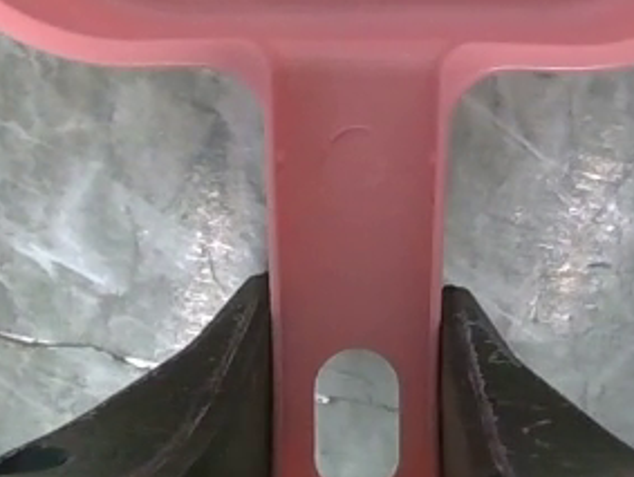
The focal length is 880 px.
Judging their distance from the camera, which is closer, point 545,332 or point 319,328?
point 319,328

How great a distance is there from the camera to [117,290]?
0.173 meters

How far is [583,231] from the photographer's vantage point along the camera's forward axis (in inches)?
6.44

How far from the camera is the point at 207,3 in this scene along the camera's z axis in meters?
0.151

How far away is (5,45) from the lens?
161mm

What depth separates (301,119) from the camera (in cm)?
12.7

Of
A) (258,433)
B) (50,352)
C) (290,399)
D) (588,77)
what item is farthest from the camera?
(50,352)

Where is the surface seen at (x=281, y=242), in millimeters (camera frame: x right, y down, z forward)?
(-5, 1, 131)

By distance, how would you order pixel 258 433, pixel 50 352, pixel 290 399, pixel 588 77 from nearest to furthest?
pixel 258 433 < pixel 290 399 < pixel 588 77 < pixel 50 352

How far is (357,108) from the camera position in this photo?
12.6 cm

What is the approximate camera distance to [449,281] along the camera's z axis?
168mm

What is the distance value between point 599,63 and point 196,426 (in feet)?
0.246

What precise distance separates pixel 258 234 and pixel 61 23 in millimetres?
55

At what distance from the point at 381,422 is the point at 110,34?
93 mm

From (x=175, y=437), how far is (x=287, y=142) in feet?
0.176

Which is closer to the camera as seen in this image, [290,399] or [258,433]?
[258,433]

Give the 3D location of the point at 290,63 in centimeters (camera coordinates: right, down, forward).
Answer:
(-0.4, -2.5, 12.6)

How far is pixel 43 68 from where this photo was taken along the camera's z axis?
0.529 ft

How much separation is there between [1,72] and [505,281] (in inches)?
3.95

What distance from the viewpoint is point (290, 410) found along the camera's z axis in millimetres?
129

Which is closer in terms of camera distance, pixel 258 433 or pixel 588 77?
pixel 258 433

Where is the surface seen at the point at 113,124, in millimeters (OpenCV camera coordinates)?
(-37, -21, 163)

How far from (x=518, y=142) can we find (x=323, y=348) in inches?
2.19
